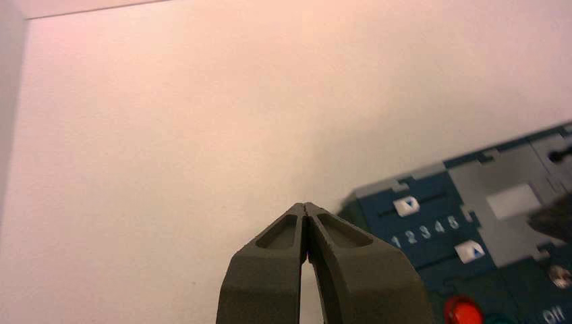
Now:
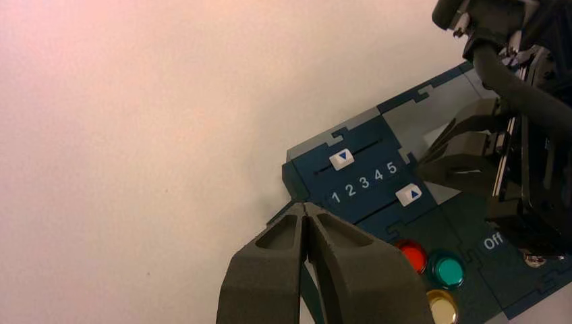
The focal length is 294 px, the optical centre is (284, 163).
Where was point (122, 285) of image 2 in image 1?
[168, 290]
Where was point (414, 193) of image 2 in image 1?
[476, 251]
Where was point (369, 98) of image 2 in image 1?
[427, 151]
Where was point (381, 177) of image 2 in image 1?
[442, 230]
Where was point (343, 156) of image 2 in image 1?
[410, 204]
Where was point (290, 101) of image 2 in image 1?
[350, 142]
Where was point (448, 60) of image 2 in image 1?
[506, 127]
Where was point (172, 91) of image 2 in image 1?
[243, 116]
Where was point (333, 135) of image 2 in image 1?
[399, 182]
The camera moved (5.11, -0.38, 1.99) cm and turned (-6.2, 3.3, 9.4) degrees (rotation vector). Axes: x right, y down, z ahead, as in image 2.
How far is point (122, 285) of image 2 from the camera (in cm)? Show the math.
In image 1: (168, 290)
Lens distortion: small
Corrected for the turn = (168, 290) rotated by (6.2, -3.3, -9.4) degrees = (173, 274)
Shift in x = 173 − 122 = 51 px
Pixels from centre = 173 − 284 = -111 px
Depth = (focal length × move right − pixels from centre × move ahead) / shift = (294 × 5.11 − (-111) × 1.99) / 51 = (1502.34 − (-220.89)) / 51 = 1723.23 / 51 = 33.8 cm
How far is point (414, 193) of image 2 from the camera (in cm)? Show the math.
In image 1: (476, 251)
Lens distortion: small
Corrected for the turn = (476, 251) rotated by (6.2, -3.3, -9.4) degrees = (458, 186)
Shift in x = 458 − 414 = 44 px
Pixels from centre = 458 − 284 = 174 px
Depth = (focal length × move right − pixels from centre × move ahead) / shift = (294 × 5.11 − 174 × 1.99) / 44 = (1502.34 − 346.26) / 44 = 1156.08 / 44 = 26.3 cm
